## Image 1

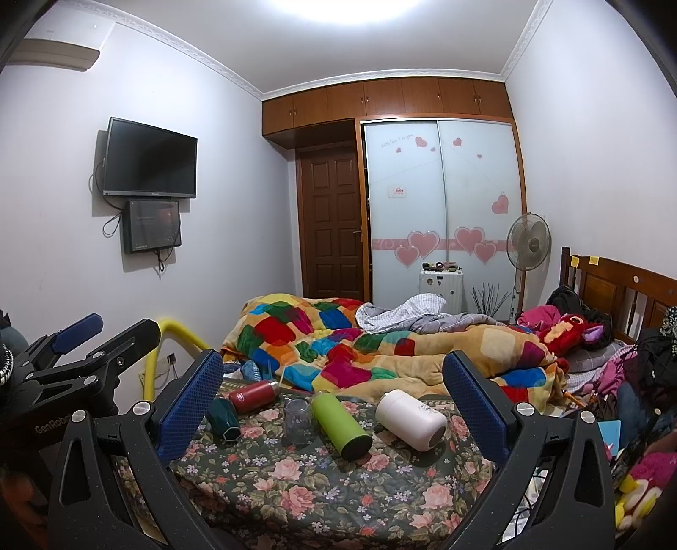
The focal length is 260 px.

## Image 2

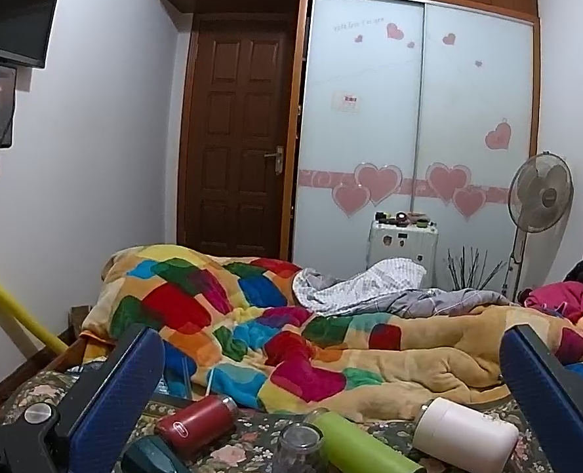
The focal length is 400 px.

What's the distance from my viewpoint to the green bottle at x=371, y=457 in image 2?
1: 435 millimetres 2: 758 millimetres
1: 435 millimetres
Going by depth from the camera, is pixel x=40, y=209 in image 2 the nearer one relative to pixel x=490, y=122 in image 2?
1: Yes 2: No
1: Yes
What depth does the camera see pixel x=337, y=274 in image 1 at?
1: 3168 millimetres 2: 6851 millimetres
1: 3168 millimetres
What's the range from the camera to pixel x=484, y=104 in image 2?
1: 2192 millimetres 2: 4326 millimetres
1: 2192 millimetres
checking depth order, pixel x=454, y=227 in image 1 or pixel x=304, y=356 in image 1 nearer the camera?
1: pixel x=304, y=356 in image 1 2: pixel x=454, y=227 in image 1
1: pixel x=304, y=356 in image 1
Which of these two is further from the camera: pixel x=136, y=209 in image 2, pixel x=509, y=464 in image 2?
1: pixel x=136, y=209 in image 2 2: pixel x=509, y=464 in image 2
1: pixel x=136, y=209 in image 2
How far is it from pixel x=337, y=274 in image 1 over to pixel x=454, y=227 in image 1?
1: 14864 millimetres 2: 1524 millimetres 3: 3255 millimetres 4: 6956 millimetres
2: 1524 millimetres
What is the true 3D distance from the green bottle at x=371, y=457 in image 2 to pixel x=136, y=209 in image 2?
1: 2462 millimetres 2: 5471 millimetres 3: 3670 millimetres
1: 2462 millimetres
